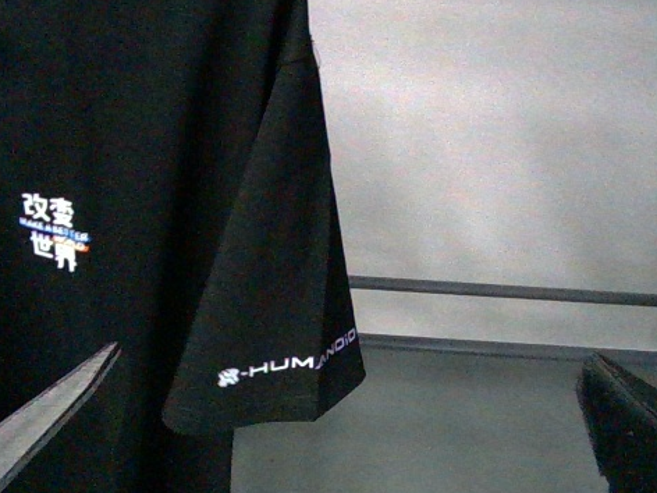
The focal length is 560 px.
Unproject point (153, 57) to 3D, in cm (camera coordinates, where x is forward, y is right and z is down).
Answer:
(27.2, -8.6, -9.3)

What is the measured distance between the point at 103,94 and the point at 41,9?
0.162ft

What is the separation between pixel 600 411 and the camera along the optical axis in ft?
0.32

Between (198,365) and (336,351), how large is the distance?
0.08m

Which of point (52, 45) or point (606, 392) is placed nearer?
point (606, 392)

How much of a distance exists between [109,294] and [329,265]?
0.15 metres

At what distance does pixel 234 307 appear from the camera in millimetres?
300

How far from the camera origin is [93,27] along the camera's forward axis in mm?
273

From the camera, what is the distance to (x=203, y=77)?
0.27 metres

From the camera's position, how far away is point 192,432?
308mm

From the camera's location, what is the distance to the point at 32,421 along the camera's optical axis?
74 mm

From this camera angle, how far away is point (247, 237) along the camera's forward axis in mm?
288

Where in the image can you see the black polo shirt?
(63, 131)

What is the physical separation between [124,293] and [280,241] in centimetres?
11.8

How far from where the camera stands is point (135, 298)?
0.34 meters

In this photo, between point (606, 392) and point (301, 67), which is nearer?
point (606, 392)

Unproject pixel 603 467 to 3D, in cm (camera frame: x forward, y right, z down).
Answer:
(9.5, 4.6, 3.7)
